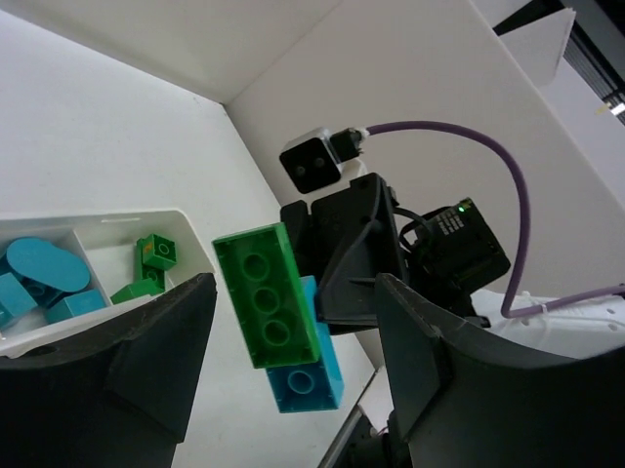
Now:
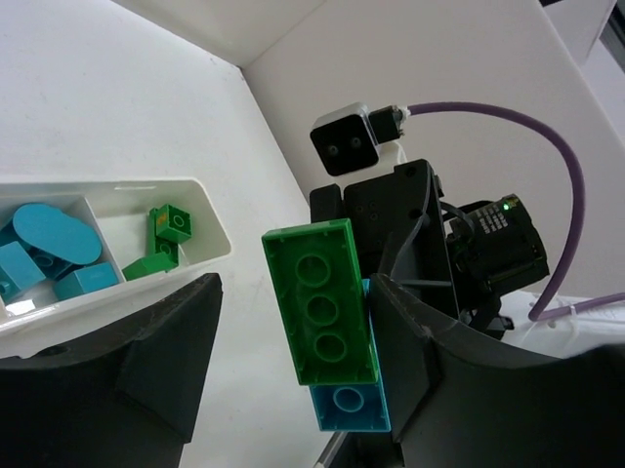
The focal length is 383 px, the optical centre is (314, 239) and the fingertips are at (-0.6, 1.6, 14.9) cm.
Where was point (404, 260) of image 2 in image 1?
[354, 261]
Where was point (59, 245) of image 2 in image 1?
[49, 275]
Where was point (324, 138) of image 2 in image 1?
[292, 161]
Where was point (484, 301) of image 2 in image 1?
[455, 299]
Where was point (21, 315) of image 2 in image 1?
[14, 339]
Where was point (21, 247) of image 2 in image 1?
[15, 277]
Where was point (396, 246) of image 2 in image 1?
[345, 248]
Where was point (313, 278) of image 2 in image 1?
[257, 273]
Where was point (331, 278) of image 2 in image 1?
[271, 272]
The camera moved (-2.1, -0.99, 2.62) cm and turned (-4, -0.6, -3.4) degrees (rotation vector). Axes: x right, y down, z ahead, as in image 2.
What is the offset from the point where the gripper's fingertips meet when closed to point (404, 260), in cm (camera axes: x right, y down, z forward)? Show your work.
In image 1: (354, 261)
Lens distortion: small
With the camera's turn undone = (354, 261) rotated by (4, 0.6, 3.4) degrees = (357, 237)
Disparity in x = 357 - 404 = -47 px
Pixels from centre = 357 - 314 = 43 px
Depth = (focal length * move right - pixels from centre * move ahead) / disparity = (383 * (-2.1) - 43 * 2.62) / (-47) = (-804.3 - 112.66) / (-47) = -916.96 / (-47) = 19.5 cm
Right of the camera = (x - centre x) * depth / focal length = (404 - 314) * 19.5 / 383 = 4.6 cm
Down from the camera = (y - centre y) * depth / focal length = (260 - 239) * 19.5 / 383 = 1.1 cm
Offset = (right, down, depth) - fingertips = (4.6, 1.1, 19.5) - (-0.6, 1.6, 14.9) = (5.2, -0.5, 4.6) cm
Is that point where the fingertips would close? no
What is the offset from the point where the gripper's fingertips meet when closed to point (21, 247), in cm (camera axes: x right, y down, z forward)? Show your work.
In image 1: (15, 277)
Lens distortion: small
With the camera's turn undone = (15, 277) rotated by (4, 0.6, 3.4) degrees = (21, 233)
Disparity in y = 233 - 247 = -14 px
Pixels from centre = 233 - 239 = -6 px
Depth = (focal length * move down - pixels from centre * move ahead) / disparity = (383 * (-0.99) - (-6) * 2.62) / (-14) = (-379.17 - (-15.72)) / (-14) = -363.45 / (-14) = 26.0 cm
Right of the camera ~ -20.2 cm
Down from the camera ~ 0.5 cm
Offset = (right, down, depth) - fingertips = (-20.2, 0.5, 26.0) - (-0.6, 1.6, 14.9) = (-19.6, -1.1, 11.1) cm
Is that point where the fingertips would close? no
